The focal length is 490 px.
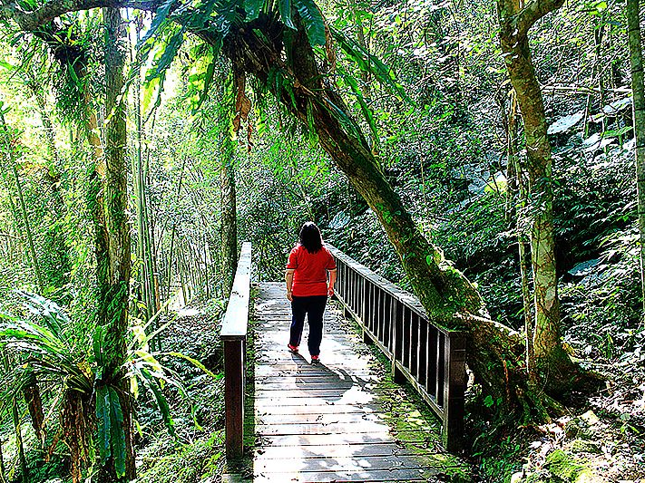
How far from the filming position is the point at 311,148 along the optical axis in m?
3.55

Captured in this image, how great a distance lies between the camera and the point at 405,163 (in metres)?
7.51

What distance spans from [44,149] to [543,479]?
6.68 meters

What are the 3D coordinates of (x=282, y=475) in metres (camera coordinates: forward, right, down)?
(2.90, -0.24, 1.39)

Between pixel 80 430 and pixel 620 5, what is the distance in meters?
4.56

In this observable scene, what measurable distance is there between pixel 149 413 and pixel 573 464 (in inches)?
205

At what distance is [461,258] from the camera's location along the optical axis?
6.44 m

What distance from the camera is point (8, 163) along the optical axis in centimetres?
582

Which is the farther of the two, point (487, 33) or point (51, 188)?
point (51, 188)

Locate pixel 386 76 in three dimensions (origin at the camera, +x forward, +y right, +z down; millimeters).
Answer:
(3266, 428, -1099)

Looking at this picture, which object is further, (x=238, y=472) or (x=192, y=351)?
(x=192, y=351)

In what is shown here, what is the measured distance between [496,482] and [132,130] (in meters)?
3.45

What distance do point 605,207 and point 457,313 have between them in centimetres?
269

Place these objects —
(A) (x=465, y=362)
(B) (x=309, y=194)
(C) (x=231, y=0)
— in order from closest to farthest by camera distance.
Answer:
(C) (x=231, y=0), (A) (x=465, y=362), (B) (x=309, y=194)

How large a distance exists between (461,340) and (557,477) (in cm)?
89

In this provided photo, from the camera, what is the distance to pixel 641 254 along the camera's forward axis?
8.38 feet

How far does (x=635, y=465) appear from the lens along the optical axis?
230cm

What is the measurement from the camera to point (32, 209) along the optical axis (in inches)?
272

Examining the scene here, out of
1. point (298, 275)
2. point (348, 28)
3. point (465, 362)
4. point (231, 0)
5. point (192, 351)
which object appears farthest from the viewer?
point (192, 351)

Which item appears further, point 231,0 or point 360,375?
point 360,375

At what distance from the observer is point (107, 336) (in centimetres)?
318

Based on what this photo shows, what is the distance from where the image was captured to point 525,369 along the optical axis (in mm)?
3127

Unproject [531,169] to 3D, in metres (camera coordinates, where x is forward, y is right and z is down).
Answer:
(2.94, 1.24, -0.43)
